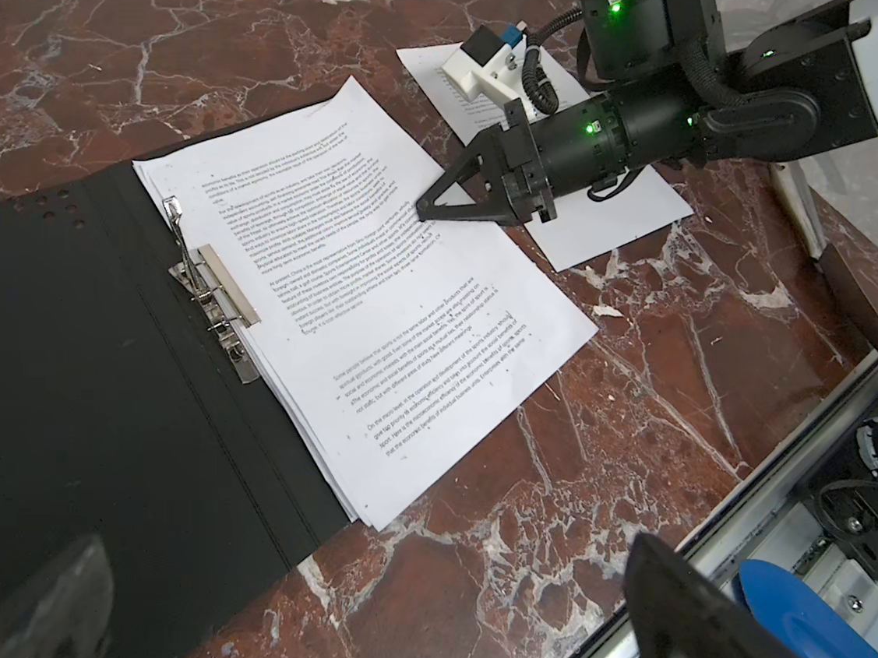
fingertip distance (the metal spine clip at pixel (204, 277)) (cm): 31
